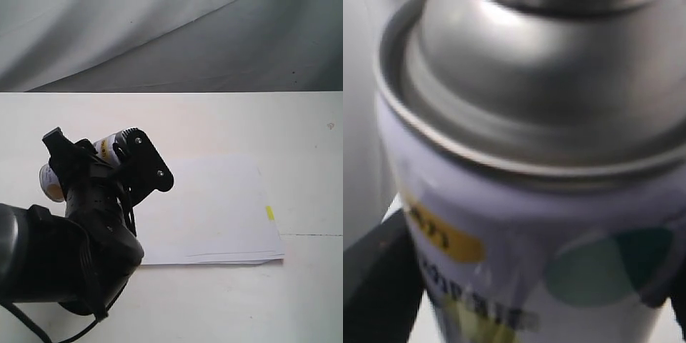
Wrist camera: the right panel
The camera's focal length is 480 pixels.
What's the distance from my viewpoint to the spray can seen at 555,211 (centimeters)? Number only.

8.2

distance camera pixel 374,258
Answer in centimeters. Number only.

9.6

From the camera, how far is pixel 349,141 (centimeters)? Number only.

87.9

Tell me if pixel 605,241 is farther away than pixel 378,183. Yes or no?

No

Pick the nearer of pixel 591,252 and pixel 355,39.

pixel 591,252

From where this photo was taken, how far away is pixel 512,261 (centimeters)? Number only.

8.5

